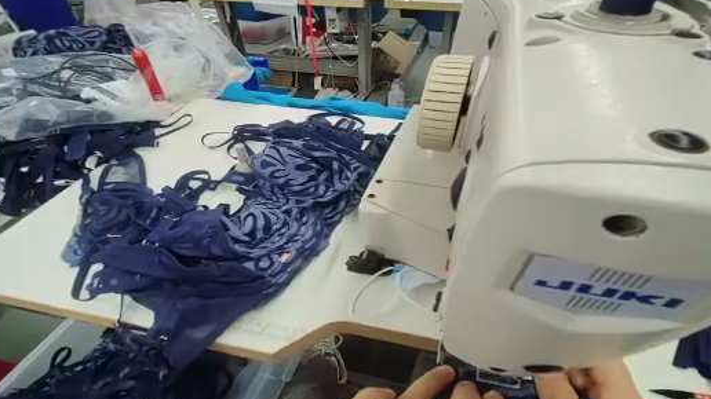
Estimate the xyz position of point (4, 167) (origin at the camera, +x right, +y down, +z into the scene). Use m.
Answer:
(-0.587, -0.071, 0.744)

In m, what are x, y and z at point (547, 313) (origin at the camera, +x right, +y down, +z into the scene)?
(0.065, 0.051, 0.143)

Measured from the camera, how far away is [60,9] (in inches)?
44.92

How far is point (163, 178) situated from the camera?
2.185 ft

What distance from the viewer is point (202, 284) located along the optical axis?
43.2 centimetres

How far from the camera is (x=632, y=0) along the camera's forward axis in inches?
6.84

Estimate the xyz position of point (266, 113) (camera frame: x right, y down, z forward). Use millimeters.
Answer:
(-162, -208, 806)

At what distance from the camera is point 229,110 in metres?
0.813

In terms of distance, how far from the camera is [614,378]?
0.826ft

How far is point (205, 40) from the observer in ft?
3.306

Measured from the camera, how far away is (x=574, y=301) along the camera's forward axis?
136 mm

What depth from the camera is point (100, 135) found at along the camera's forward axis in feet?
2.344

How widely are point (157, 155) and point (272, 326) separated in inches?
17.86
